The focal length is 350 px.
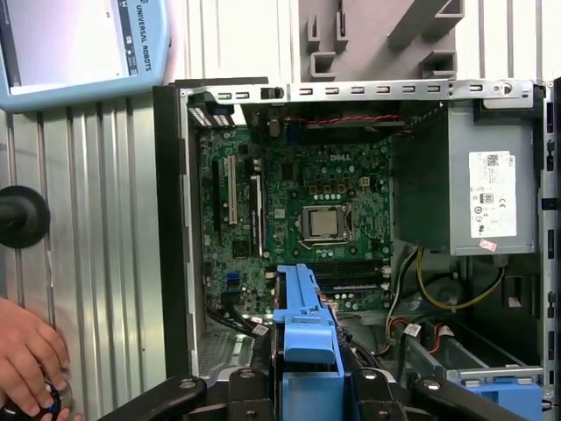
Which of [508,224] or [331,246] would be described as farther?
[331,246]

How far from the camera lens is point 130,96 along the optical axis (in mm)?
437

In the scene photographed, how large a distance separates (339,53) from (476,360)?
1.287ft

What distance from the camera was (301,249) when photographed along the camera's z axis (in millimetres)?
450

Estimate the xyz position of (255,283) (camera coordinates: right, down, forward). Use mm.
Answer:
(-33, 90, 450)

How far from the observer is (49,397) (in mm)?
438

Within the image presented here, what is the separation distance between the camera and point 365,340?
46.1 centimetres

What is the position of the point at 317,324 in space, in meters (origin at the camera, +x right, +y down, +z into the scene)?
(0.015, 0.043, 0.137)

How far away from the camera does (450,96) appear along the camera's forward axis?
0.975 ft

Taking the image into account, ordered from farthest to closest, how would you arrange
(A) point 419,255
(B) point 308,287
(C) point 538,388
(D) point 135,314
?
(D) point 135,314, (A) point 419,255, (C) point 538,388, (B) point 308,287

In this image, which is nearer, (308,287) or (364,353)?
(308,287)

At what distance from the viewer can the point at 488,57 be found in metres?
0.47

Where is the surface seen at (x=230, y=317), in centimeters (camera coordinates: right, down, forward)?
(-6.3, 12.7, 42.9)

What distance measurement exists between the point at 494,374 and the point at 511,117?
0.23 metres

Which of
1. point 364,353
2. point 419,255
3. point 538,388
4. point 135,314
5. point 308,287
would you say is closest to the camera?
point 308,287

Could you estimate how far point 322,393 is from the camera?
0.386 feet

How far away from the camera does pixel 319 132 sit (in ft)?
1.06

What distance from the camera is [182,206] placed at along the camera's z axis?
295 mm

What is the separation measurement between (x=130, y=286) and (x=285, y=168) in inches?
10.29

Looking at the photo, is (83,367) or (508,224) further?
(83,367)

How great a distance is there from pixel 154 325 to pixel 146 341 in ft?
0.08

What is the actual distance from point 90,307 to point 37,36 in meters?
0.35

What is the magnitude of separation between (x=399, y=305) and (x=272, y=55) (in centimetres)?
37.2
